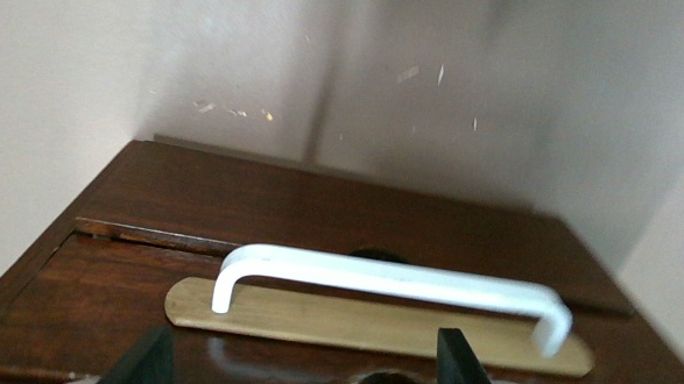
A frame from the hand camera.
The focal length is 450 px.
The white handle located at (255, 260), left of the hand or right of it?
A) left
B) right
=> A)
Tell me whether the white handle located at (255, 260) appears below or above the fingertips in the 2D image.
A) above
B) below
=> A)
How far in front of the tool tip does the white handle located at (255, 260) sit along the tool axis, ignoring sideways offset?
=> 2.1 cm.
